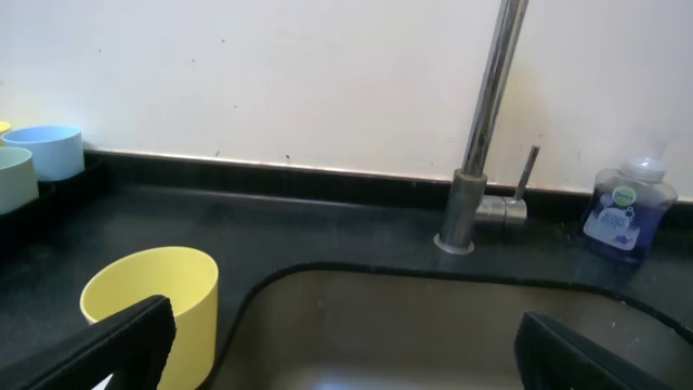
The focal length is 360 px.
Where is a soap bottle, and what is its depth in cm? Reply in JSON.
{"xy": [631, 200], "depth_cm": 40.2}
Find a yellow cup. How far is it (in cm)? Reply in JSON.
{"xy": [171, 271], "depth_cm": 26.0}
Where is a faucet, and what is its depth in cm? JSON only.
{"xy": [472, 206], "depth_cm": 40.1}
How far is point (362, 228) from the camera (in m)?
0.451
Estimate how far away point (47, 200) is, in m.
0.401
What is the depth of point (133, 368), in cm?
8.0
